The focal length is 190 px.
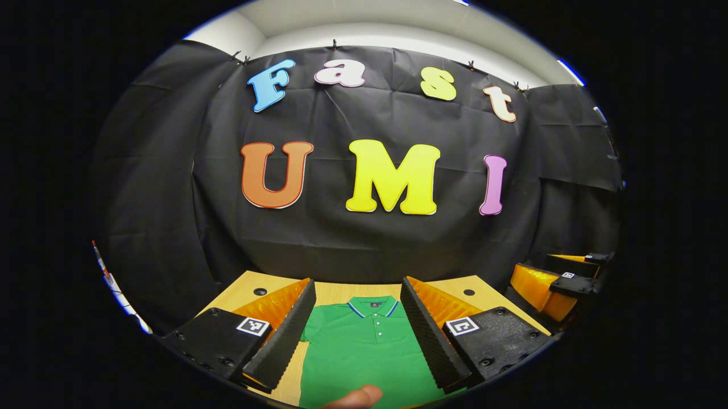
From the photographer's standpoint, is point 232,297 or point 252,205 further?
point 252,205

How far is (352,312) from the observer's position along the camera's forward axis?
1.631ft

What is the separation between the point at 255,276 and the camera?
2.071 feet

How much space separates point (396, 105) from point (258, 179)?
66.9 cm

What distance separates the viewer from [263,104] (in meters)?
0.623

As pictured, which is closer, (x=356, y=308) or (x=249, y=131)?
(x=356, y=308)

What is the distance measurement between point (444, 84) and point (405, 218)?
78.5 cm

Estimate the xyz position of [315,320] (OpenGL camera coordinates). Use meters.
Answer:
(-0.143, -0.384, -0.438)

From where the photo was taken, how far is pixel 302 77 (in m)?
0.627

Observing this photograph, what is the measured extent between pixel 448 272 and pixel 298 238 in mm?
650

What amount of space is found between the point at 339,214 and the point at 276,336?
594 mm

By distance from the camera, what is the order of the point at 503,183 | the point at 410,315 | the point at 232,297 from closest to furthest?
the point at 410,315 < the point at 232,297 < the point at 503,183

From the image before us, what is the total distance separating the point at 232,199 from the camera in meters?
0.628

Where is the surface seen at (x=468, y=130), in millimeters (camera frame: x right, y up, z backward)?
(470, 394, -634)

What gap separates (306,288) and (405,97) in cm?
84.9

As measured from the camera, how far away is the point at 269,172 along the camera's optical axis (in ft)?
2.105

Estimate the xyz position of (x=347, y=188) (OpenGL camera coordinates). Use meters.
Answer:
(-0.056, 0.084, -0.653)

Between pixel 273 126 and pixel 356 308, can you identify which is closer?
pixel 356 308

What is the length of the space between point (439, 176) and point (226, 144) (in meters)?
0.933

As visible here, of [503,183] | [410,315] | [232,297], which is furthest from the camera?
[503,183]

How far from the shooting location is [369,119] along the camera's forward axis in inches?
25.42

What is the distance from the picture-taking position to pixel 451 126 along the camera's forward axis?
0.652 meters

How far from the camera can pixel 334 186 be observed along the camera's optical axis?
65.2cm
